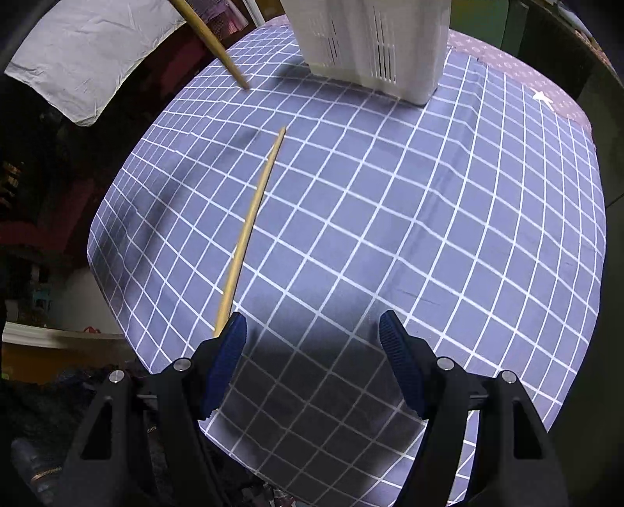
Estimate the distance between the camera and the spot at pixel <142, 170>.

about 11 inches

How far into the scene is the spot at pixel <276, 170>, counting from the camera?

about 8 inches

So is the spot at pixel <407, 189> further from the camera than 10 inches, would you say?

nope

At what distance from the camera does the spot at pixel <381, 406> appear?

about 6 inches

What distance separates the spot at pixel <171, 104> from the camera?

about 12 inches

Give me the range from the camera to the spot at pixel <118, 198>.

about 11 inches

distance from camera to the spot at pixel <202, 208>?

about 9 inches

